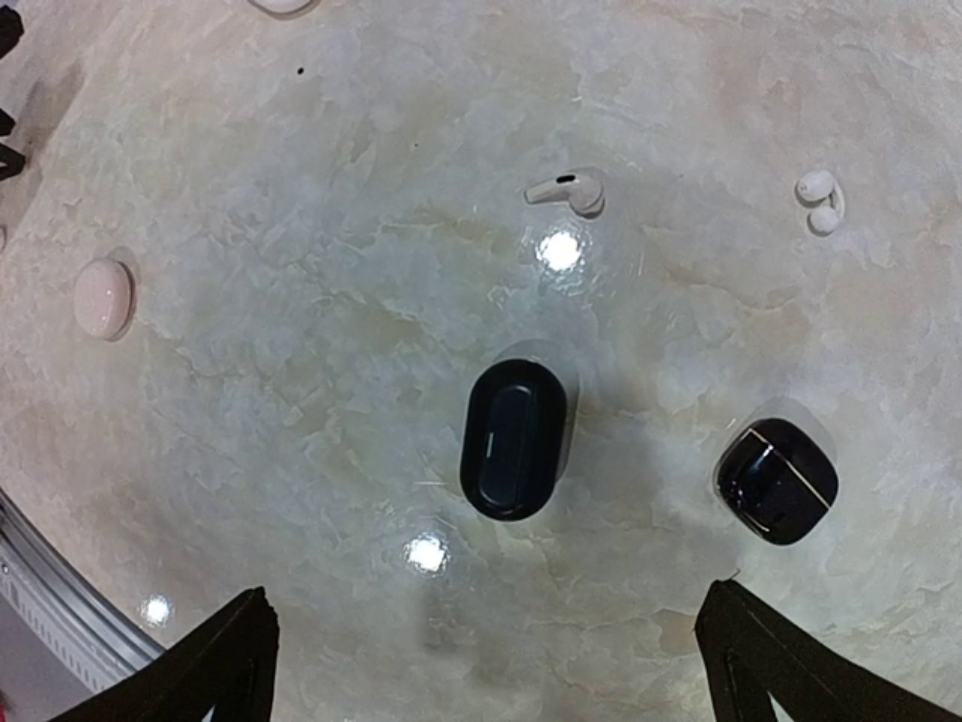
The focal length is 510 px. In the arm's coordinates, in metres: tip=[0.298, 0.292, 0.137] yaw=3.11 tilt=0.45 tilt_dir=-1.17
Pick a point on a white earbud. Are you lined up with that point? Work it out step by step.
White earbud: pixel (816, 187)
Spot straight below the gripper: (539, 484)
Error right in the image ≈ 0.123 m
Error up in the image ≈ 0.120 m
Image right, in the arm's axes = (cos(yaw), sin(yaw)) = (cos(3.11), sin(3.11)) = (-1.000, 0.032)
Image up, in the arm's axes = (-sin(yaw), cos(yaw)) = (-0.032, -1.000)
Move = error right × image right + error up × image up = 0.123 × (-1.000, 0.032) + 0.120 × (-0.032, -1.000) = (-0.127, -0.116) m
New position = tip + move = (0.298, 0.292) + (-0.127, -0.116) = (0.171, 0.176) m
Length of the move = √((-0.127)² + (-0.116)²) = 0.172 m
Lined up (within 0.02 m)? 0.172 ≥ 0.02, so no
